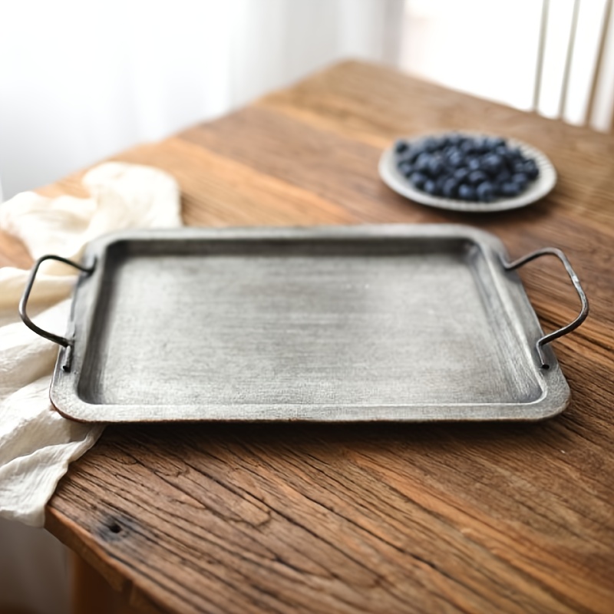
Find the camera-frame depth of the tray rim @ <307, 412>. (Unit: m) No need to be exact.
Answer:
Roughly 0.84 meters.
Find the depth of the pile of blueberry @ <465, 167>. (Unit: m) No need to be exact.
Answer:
Roughly 1.12 meters.
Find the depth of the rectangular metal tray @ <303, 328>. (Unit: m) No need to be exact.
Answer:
Roughly 0.94 meters.
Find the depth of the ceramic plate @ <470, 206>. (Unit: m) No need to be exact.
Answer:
Roughly 1.08 meters.
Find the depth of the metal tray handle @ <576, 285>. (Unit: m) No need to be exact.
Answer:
Roughly 0.90 meters.
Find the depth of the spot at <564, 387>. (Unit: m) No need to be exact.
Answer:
Roughly 0.87 meters.
